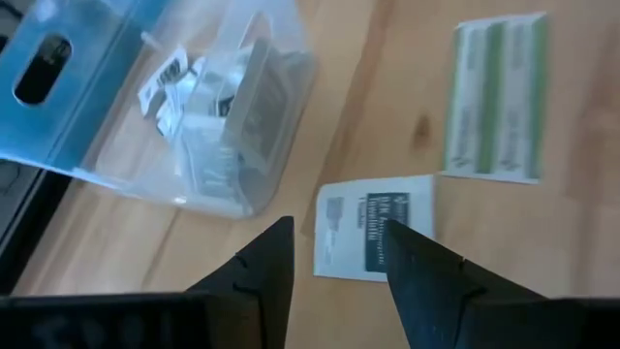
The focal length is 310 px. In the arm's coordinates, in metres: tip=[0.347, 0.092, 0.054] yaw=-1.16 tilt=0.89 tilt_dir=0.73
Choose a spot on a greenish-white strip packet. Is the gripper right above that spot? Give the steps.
Greenish-white strip packet: pixel (496, 112)
Where the gripper would land: (371, 259)
Error right in the image: about 0.068 m
Error up in the image: about 0.061 m
Image right, in the arm's axes = (cos(yaw), sin(yaw)) = (cos(-1.16), sin(-1.16)) = (0.399, -0.917)
Image up, in the arm's axes = (-sin(yaw), cos(yaw)) = (0.917, 0.399)
Move = error right * image right + error up * image up = 0.068 * (0.399, -0.917) + 0.061 * (0.917, 0.399) = (0.083, -0.038) m
Target = tip + move = (0.347, 0.092) + (0.083, -0.038) = (0.430, 0.054) m
Length of the move = sqrt(0.083^2 + (-0.038)^2) = 0.091 m
Lined up (within 0.02 m)? 0.091 >= 0.02, so no
